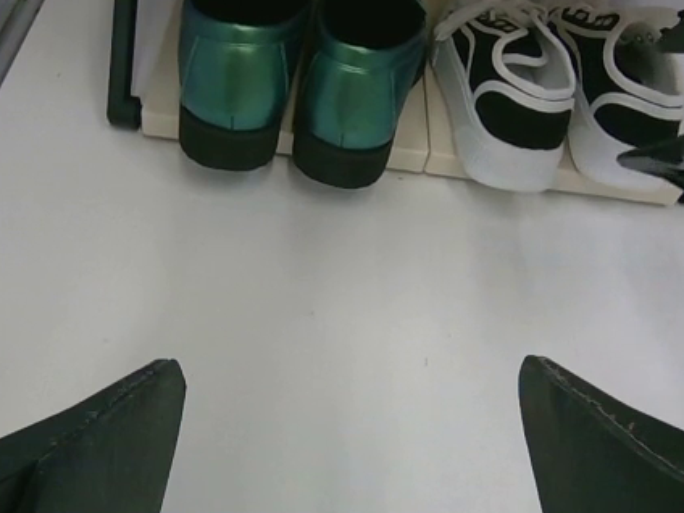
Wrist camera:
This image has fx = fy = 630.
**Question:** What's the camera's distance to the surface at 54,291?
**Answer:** 41.7 centimetres

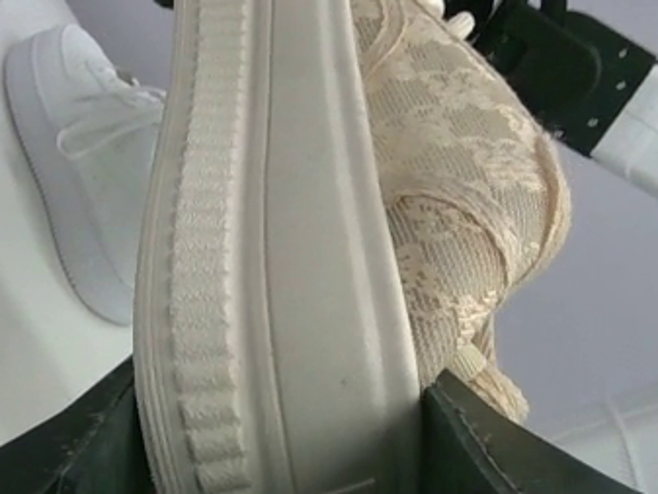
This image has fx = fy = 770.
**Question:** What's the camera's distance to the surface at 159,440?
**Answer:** 10.9 centimetres

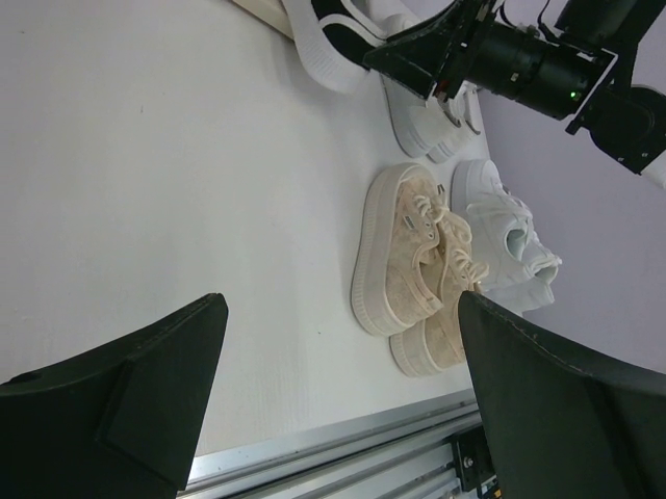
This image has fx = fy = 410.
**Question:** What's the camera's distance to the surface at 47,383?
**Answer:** 6.9 centimetres

